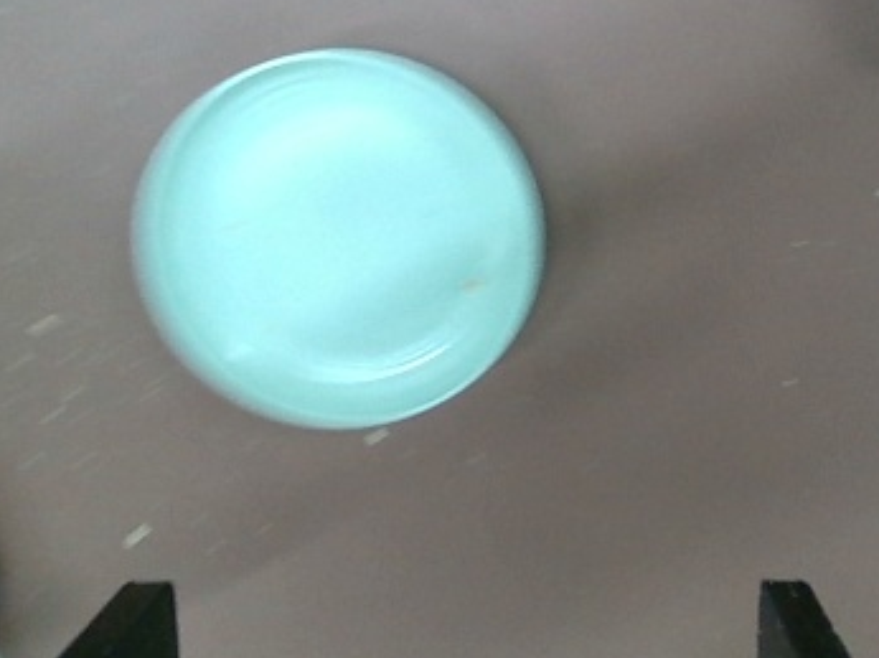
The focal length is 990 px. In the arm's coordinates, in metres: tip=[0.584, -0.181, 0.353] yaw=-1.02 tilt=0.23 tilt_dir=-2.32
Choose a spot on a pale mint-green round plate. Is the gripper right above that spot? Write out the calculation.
Pale mint-green round plate: at (336, 229)
Spot straight below the gripper: (470, 143)
Error right in the picture ≈ -0.072 m
Error up in the picture ≈ -0.046 m
Picture right, in the arm's axes = (cos(yaw), sin(yaw)) = (cos(-1.02), sin(-1.02)) = (0.523, -0.852)
Picture up, in the arm's axes = (-sin(yaw), cos(yaw)) = (0.852, 0.523)
Move = error right * picture right + error up * picture up = -0.072 * (0.523, -0.852) + (-0.046) * (0.852, 0.523) = (-0.077, 0.037) m
New position = tip + move = (0.584, -0.181) + (-0.077, 0.037) = (0.507, -0.144) m
Distance to move = sqrt((-0.077)^2 + 0.037^2) = 0.085 m
Lined up (within 0.02 m)? 0.085 >= 0.02, so no
